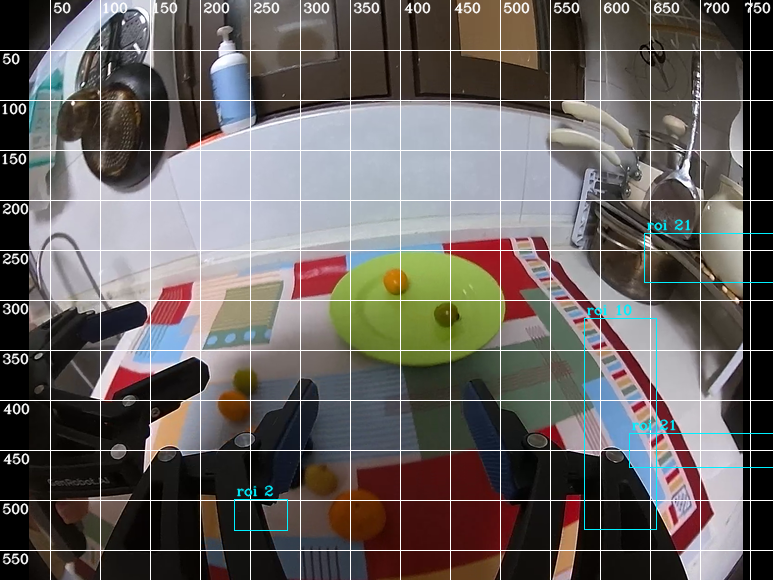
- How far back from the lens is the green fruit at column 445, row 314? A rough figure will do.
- roughly 31 cm
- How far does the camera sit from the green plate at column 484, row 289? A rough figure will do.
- roughly 35 cm
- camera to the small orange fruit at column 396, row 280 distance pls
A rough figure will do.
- roughly 37 cm
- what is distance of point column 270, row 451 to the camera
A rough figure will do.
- roughly 7 cm
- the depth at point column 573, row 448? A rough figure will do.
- roughly 19 cm
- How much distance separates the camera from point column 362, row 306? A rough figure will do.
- roughly 36 cm
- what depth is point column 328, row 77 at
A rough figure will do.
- roughly 35 cm
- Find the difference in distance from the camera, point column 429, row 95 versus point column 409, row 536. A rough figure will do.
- roughly 23 cm
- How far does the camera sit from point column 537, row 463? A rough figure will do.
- roughly 6 cm
